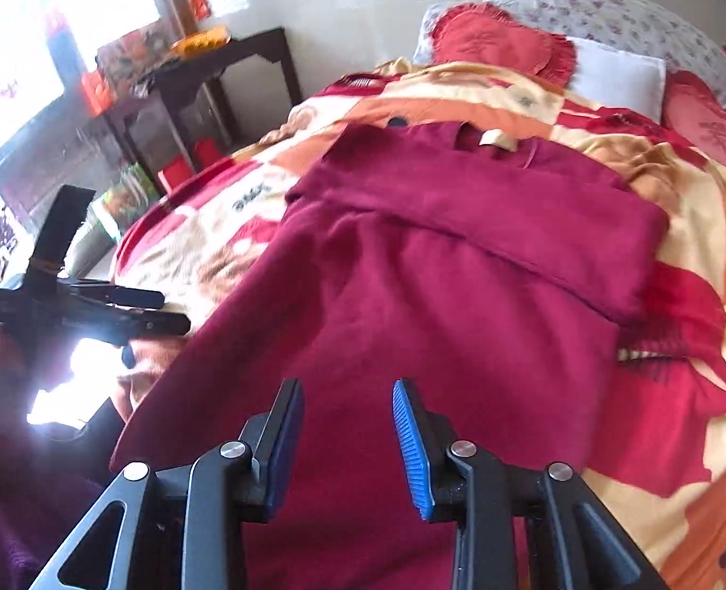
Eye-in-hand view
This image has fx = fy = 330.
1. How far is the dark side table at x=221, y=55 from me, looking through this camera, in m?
Somewhere near 1.187 m.
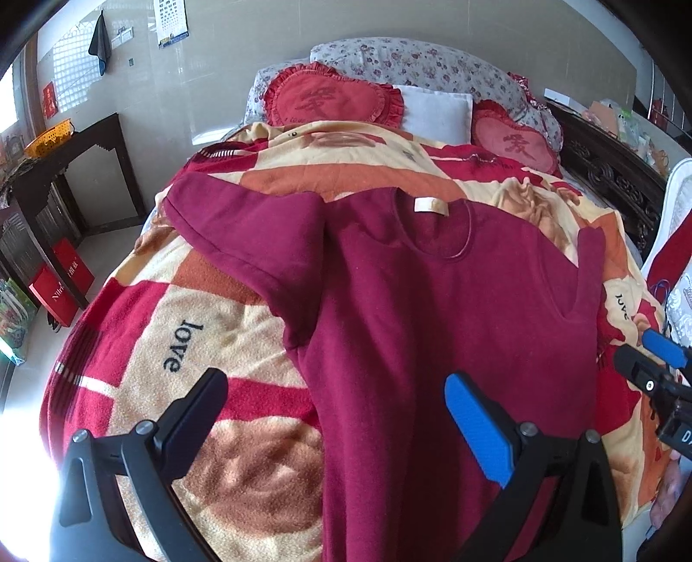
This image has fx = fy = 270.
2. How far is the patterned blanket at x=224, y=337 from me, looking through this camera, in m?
Somewhere near 0.228 m.
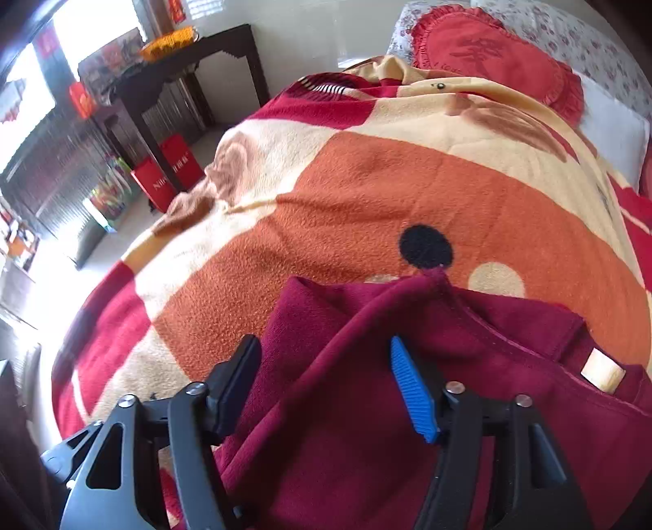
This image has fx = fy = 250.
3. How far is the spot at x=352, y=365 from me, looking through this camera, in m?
Somewhere near 0.102 m.
